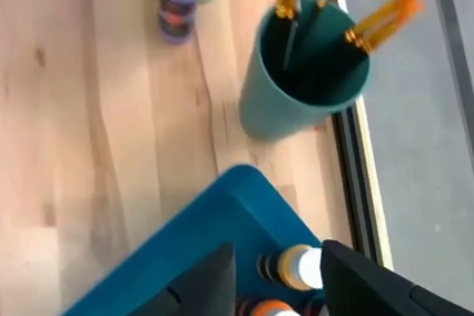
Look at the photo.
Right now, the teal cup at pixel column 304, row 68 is 0.230 meters from the gripper tips.
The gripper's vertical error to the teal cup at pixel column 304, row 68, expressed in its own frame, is 0.052 meters up.
